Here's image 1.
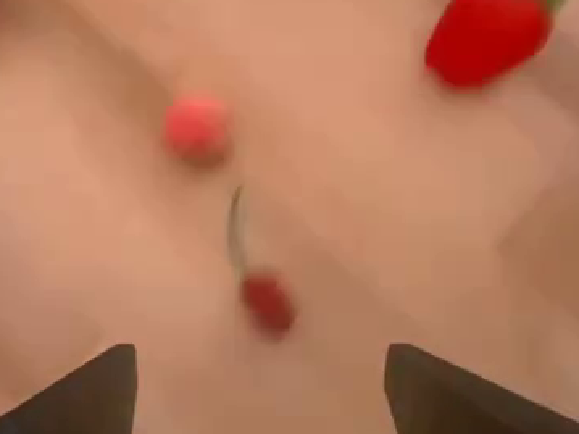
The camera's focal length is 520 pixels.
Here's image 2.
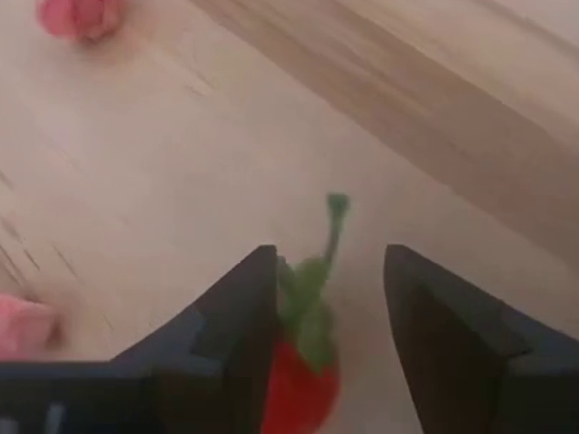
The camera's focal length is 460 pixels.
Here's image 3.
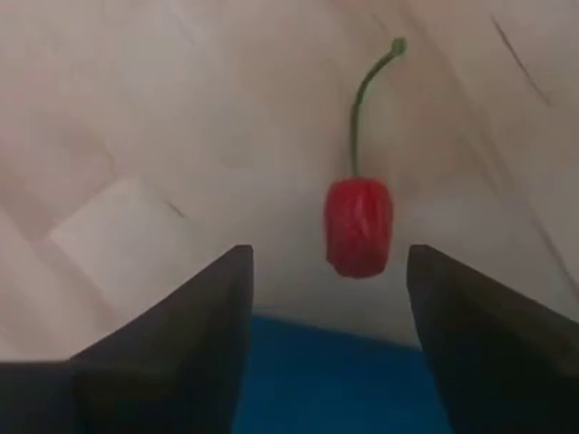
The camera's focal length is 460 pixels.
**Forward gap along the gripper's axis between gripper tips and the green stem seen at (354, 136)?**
2.2 cm

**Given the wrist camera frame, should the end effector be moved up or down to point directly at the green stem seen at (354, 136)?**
up

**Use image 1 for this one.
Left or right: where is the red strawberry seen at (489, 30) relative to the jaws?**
right

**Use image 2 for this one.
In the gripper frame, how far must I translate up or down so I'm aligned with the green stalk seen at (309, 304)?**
2.2 cm down

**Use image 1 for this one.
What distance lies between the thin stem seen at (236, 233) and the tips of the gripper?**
11.5 cm

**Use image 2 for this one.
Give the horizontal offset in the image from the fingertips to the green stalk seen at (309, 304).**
0.6 cm left

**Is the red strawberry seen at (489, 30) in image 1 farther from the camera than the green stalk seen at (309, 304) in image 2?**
yep

